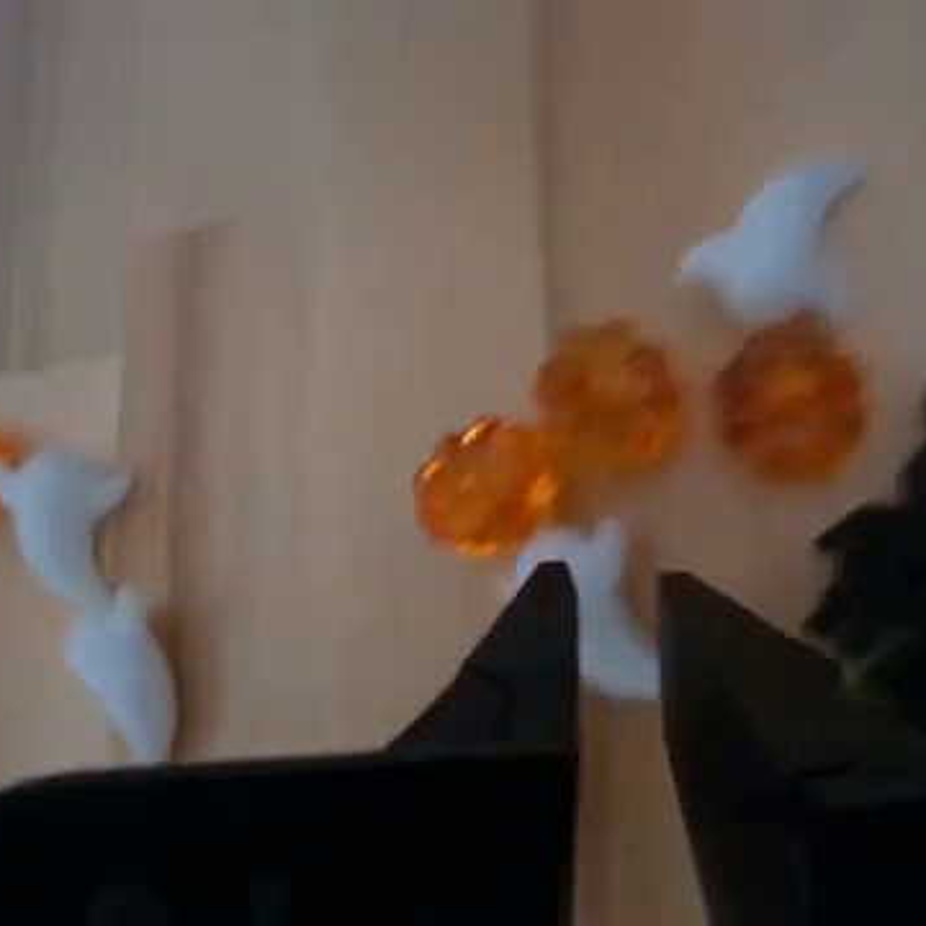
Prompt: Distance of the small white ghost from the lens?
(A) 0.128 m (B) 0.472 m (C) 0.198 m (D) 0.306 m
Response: A

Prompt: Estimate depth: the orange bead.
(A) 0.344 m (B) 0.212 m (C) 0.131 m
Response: C

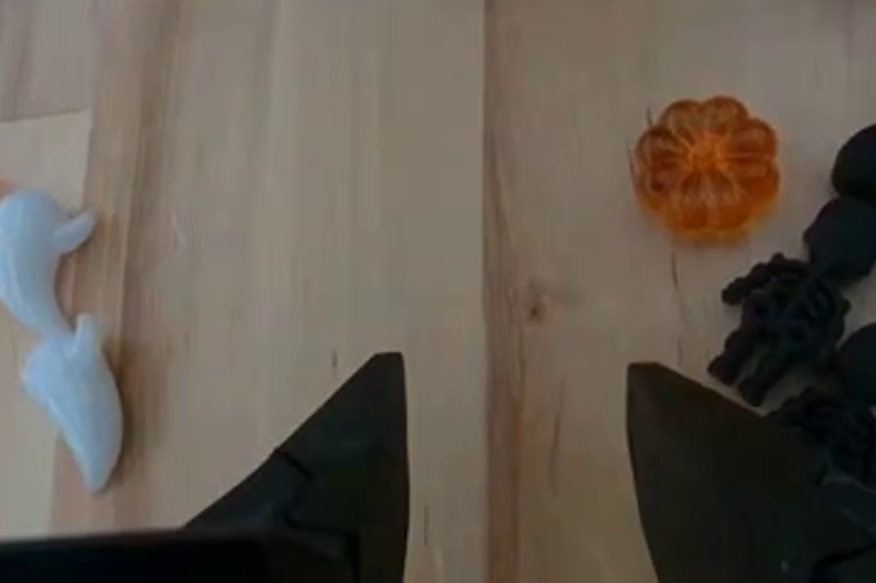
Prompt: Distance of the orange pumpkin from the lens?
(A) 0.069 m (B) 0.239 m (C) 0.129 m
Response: C

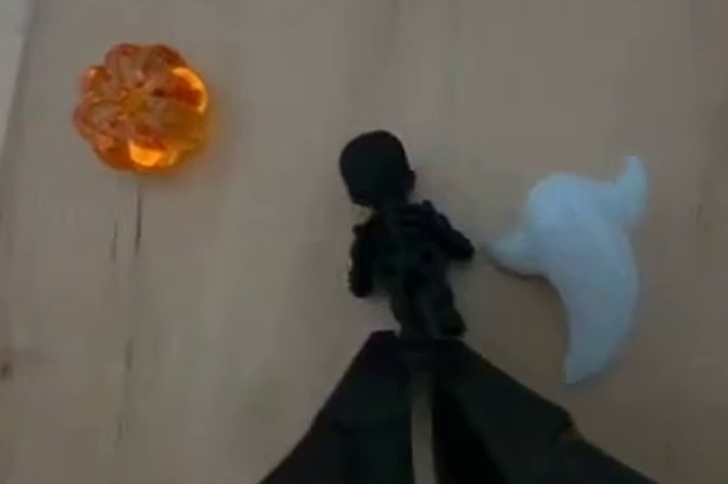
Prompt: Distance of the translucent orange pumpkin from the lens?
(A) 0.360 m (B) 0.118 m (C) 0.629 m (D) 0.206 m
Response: B

